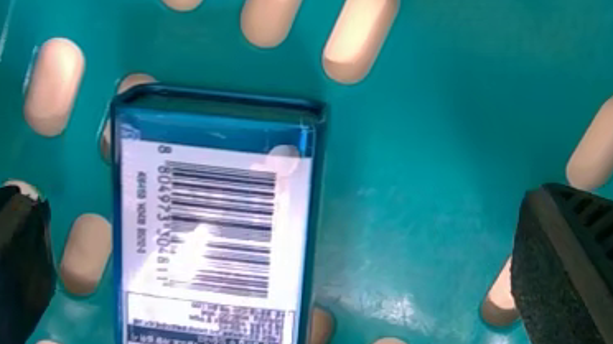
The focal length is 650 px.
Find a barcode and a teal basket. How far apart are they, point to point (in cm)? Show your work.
Barcode: pixel (223, 206), depth ~ 11.6 cm
Teal basket: pixel (534, 5), depth ~ 12.6 cm
Offset in the image plane ~ 7.1 cm
Depth offset = 12.6 - 11.6 = 1.0 cm
Total distance = sqrt(offset in the image plane**2 + depth offset**2) = sqrt(7.1**2 + 1.0**2) = 7.2 cm
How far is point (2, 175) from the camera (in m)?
0.14
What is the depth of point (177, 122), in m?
0.11
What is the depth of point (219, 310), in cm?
12.2
